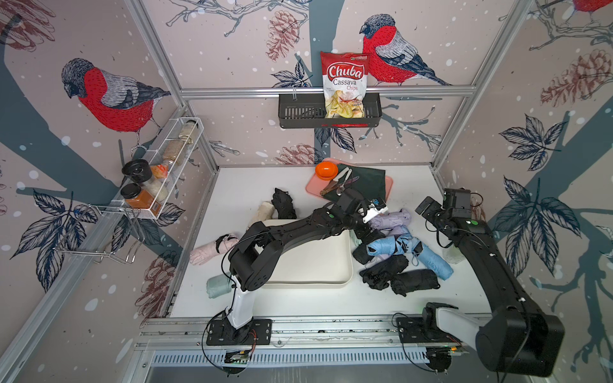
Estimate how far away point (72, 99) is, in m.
0.57
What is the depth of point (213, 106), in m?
1.01
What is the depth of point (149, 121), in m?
0.81
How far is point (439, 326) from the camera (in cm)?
63.1
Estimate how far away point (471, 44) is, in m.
0.84
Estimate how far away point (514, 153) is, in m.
0.78
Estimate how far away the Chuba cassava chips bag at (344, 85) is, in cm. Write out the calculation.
Endpoints: (344, 52), (344, 118)
Physical size ~ 23.2 cm
Size in pixels = 118 - 52 = 66 px
Focal length ~ 230 px
Distance = focal length * physical size / size in pixels = 230 * 23.2 / 66 = 80.8 cm
